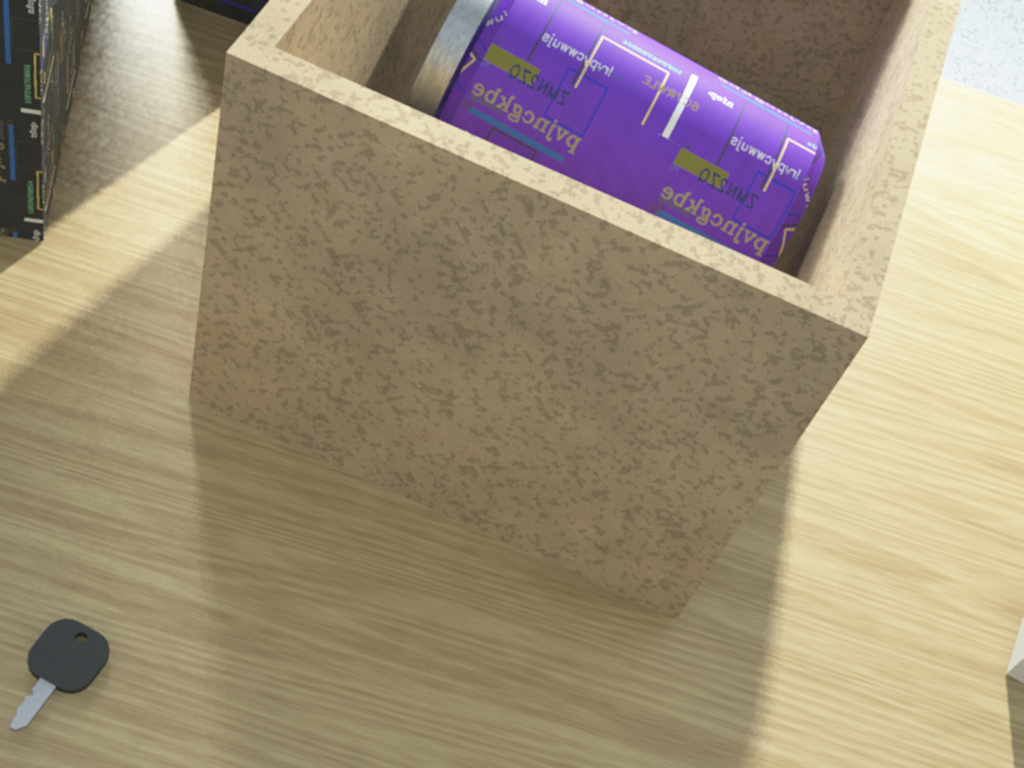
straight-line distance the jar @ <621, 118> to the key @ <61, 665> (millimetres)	264
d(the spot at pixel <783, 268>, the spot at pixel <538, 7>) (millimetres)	165
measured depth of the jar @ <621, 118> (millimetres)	520
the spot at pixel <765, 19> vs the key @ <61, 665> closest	key @ <61, 665>
